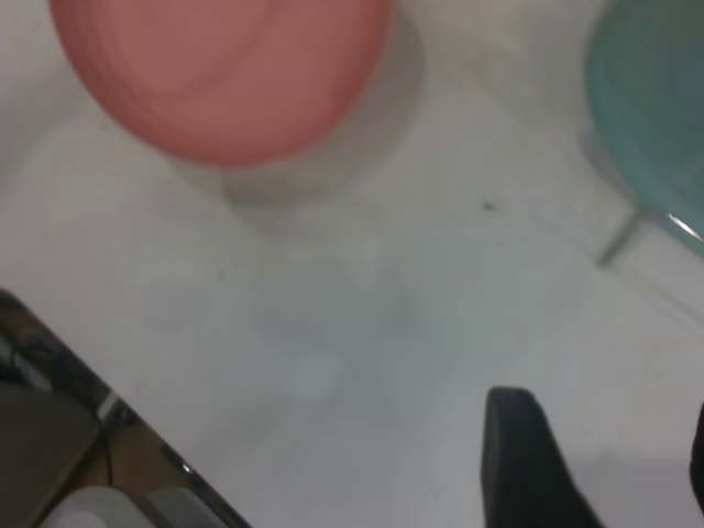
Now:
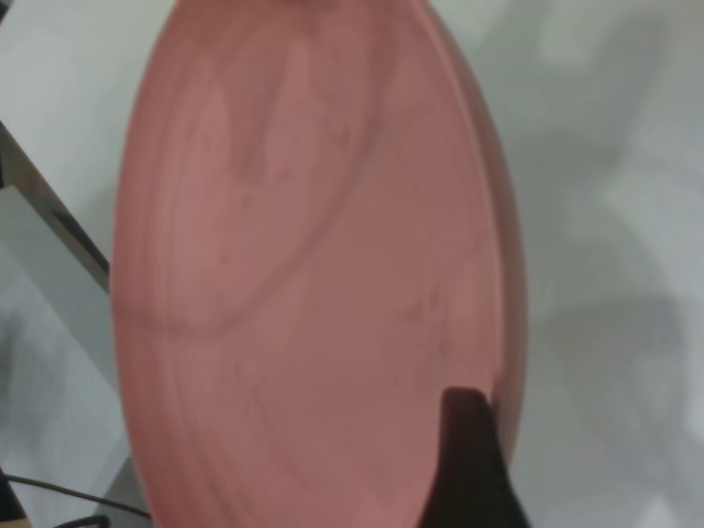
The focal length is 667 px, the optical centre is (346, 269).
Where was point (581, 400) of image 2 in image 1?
[375, 360]
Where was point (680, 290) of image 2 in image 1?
[443, 279]
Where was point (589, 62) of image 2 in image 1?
[384, 111]
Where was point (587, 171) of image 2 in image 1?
[382, 191]
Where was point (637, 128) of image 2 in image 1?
[416, 163]
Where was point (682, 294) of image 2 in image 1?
[444, 281]
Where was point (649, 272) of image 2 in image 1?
[423, 266]
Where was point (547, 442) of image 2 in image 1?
[349, 393]
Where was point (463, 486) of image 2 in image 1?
on the gripper
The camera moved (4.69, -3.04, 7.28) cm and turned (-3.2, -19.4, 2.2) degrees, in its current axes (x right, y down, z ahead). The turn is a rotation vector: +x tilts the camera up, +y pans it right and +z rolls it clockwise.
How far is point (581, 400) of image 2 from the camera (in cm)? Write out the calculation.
In image 1: (375, 360)
Lens distortion: small
With the camera's turn undone = (375, 360) rotated by (3.2, 19.4, -2.2) degrees = (616, 322)
Parallax in y = 322 - 400 = -78 px
Pixels from centre = 322 - 269 = 53 px
Depth = (focal length × move down - pixels from centre × move ahead) / parallax = (667 × (-3.04) - 53 × 7.28) / (-78) = (-2027.68 - 385.84) / (-78) = -2413.52 / (-78) = 30.9 cm
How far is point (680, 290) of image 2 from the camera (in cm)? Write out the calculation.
In image 1: (443, 279)
Lens distortion: small
With the camera's turn undone = (443, 279) rotated by (3.2, 19.4, -2.2) degrees = (696, 231)
Parallax in y = 231 - 290 = -59 px
Pixels from centre = 231 - 269 = -38 px
Depth = (focal length × move down - pixels from centre × move ahead) / parallax = (667 × (-3.04) - (-38) × 7.28) / (-59) = (-2027.68 - (-276.64)) / (-59) = -1751.04 / (-59) = 29.7 cm
